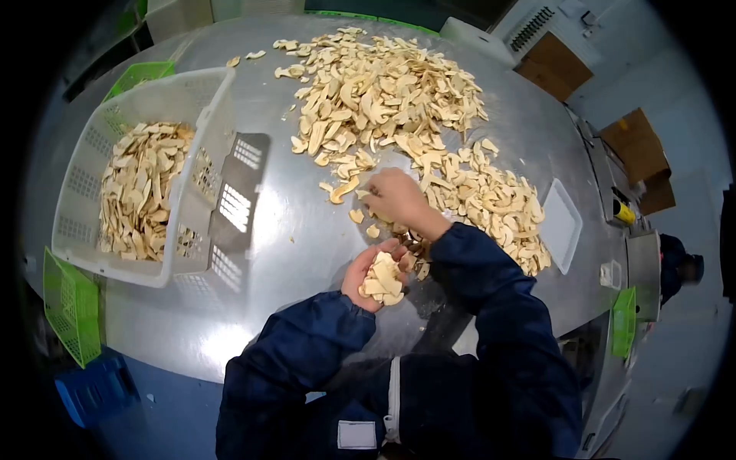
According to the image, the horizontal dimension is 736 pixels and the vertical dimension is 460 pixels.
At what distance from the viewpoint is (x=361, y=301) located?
1.186 ft

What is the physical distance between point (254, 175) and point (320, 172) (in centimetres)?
13.2

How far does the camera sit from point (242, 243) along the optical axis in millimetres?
372

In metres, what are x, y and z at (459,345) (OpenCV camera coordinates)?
(0.163, 0.212, 0.440)

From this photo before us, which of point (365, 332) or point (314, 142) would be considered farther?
point (314, 142)

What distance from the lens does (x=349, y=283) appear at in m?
0.360

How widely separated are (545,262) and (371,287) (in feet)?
1.712

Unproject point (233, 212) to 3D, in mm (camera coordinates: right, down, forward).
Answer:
(-273, -59, 374)

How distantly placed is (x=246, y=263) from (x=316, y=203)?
0.168 meters

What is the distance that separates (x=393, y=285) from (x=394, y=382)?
16.2cm

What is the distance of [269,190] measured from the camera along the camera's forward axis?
1.312 ft

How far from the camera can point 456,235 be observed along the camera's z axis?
344mm

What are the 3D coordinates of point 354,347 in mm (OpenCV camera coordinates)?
(-39, 157, 331)

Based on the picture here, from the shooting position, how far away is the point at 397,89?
1.486ft

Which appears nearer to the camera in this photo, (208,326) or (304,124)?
(208,326)

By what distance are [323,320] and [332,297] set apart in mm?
37

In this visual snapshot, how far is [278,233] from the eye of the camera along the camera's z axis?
39.1cm

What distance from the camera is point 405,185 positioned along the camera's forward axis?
368mm

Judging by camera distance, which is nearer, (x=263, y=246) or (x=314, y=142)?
(x=263, y=246)

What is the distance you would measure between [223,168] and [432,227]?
1.352 feet

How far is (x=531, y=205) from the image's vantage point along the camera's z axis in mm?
523
